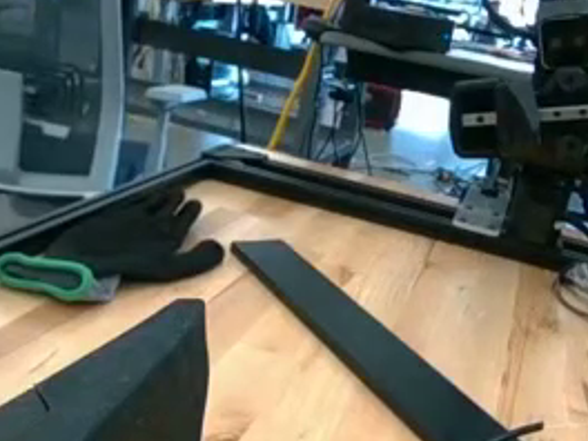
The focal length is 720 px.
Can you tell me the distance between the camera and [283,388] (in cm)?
44.6

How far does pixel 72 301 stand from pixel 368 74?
2.573ft

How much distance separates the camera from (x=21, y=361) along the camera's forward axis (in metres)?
0.440

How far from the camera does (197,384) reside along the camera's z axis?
96 millimetres

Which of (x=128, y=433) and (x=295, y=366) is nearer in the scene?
(x=128, y=433)

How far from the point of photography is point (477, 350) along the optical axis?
522 mm

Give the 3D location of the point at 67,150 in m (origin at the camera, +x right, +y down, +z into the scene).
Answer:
(-0.549, -0.173, 1.816)

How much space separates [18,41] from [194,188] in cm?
117.2

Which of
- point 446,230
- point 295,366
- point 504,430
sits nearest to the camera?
point 504,430

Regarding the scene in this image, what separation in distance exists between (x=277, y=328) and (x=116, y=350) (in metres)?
0.434

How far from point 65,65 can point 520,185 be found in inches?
52.32

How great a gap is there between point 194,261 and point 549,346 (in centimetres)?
28.5

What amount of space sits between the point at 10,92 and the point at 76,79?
0.156 m

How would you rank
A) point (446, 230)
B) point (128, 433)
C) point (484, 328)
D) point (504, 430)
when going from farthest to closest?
point (446, 230) → point (484, 328) → point (504, 430) → point (128, 433)

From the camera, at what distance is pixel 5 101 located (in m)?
1.765

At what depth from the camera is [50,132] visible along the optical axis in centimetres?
180.7

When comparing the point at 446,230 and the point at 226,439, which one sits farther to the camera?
the point at 446,230

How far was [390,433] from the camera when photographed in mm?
417

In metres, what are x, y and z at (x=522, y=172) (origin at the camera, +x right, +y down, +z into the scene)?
(0.237, -0.050, 0.732)

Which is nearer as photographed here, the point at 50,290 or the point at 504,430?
the point at 504,430

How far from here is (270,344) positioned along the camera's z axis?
497 mm

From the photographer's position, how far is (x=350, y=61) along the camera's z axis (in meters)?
1.175

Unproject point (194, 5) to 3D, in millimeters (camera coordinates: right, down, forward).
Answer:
(-441, -974, 3305)
